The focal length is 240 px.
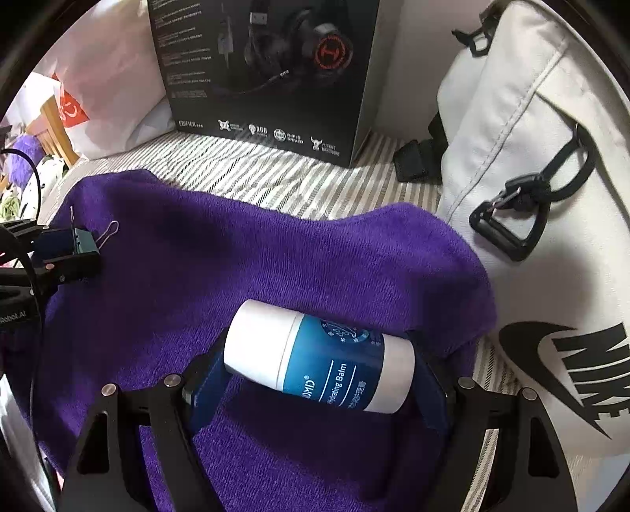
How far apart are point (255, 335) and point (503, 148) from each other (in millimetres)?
129

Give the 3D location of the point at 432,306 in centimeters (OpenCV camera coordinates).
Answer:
(5.3, 1.8, 10.5)

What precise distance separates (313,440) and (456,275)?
105mm

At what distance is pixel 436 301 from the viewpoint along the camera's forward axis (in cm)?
10.4

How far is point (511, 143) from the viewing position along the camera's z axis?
0.066m

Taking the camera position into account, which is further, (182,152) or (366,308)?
(182,152)

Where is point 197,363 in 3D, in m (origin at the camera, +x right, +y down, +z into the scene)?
(-0.047, 0.036, 0.079)

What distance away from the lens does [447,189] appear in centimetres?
11.2

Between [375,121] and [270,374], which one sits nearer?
[270,374]

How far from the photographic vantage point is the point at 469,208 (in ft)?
0.313

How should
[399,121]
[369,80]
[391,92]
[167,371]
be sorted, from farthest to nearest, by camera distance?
[399,121]
[391,92]
[369,80]
[167,371]

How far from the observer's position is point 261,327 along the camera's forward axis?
9.1 cm

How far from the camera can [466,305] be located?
0.312ft

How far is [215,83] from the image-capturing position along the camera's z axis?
15.1 cm

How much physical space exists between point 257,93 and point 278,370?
195mm

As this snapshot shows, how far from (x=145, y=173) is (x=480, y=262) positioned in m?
0.240

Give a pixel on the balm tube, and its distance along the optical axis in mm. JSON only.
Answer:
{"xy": [321, 357], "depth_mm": 85}

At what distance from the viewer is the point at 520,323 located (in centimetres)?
8.9
